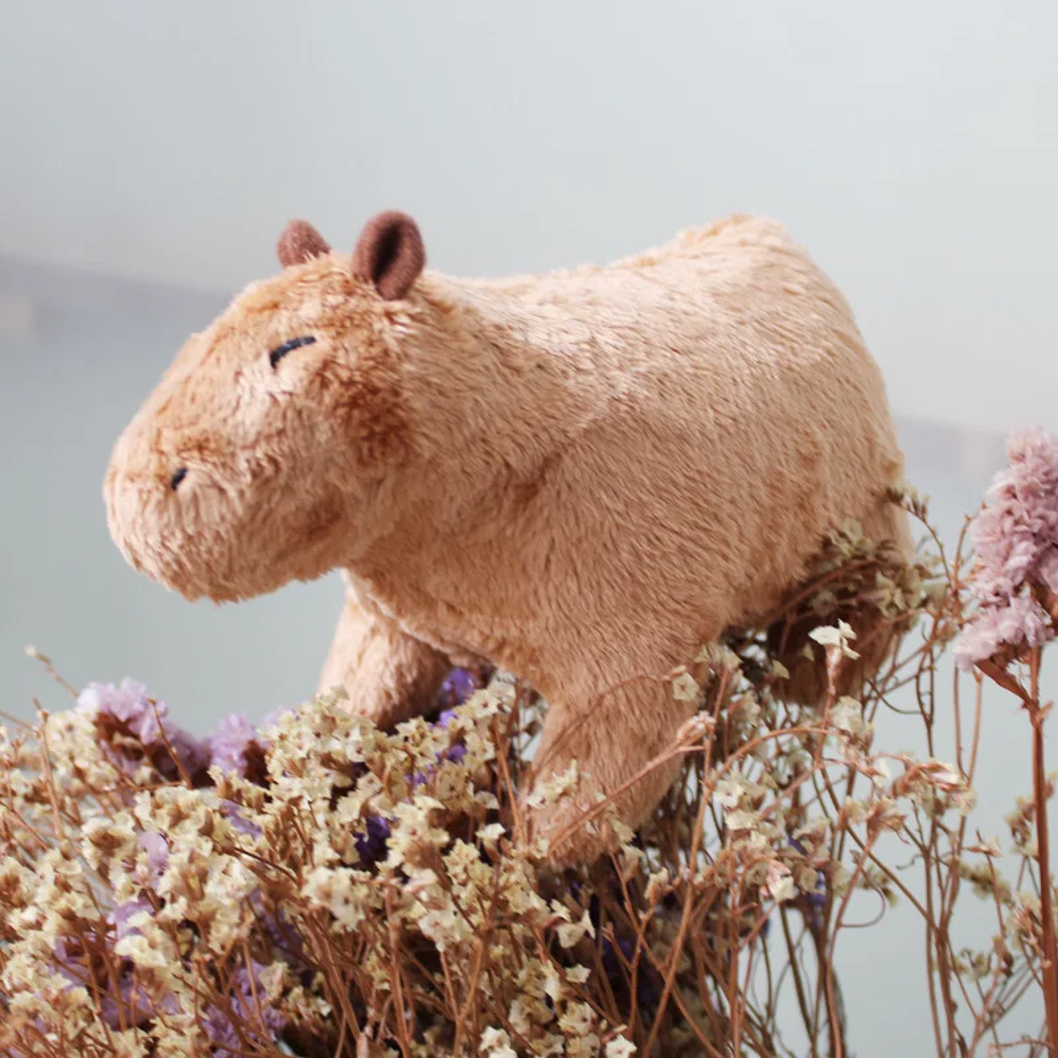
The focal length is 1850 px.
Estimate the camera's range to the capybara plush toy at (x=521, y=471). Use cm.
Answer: 40.4
